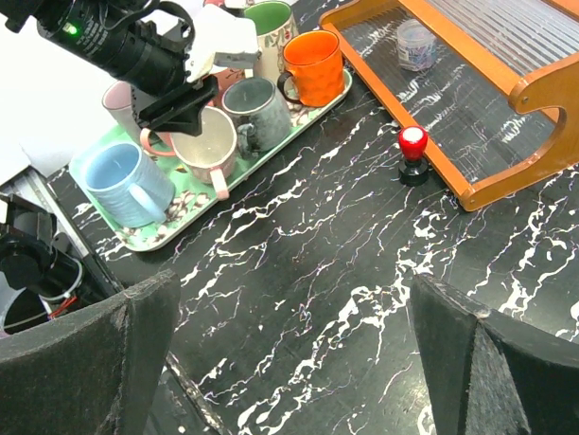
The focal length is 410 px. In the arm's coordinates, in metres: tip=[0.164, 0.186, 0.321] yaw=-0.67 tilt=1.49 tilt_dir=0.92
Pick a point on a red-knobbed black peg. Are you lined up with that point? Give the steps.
Red-knobbed black peg: at (412, 136)
Where the gripper would land, going straight down: (379, 429)
Error right in the picture ≈ 0.080 m
Error up in the picture ≈ 0.305 m
Picture right, in the arm's axes = (cos(yaw), sin(yaw)) = (cos(-0.67), sin(-0.67)) = (0.784, -0.621)
Picture up, in the arm's axes = (-sin(yaw), cos(yaw)) = (0.621, 0.784)
Move = error right × picture right + error up × picture up = 0.080 × (0.784, -0.621) + 0.305 × (0.621, 0.784) = (0.252, 0.189) m
New position = tip + move = (0.164, 0.186) + (0.252, 0.189) = (0.416, 0.375) m
Distance to move = √(0.252² + 0.189²) = 0.315 m
Lined up (within 0.02 m)? 0.315 ≥ 0.02, so no
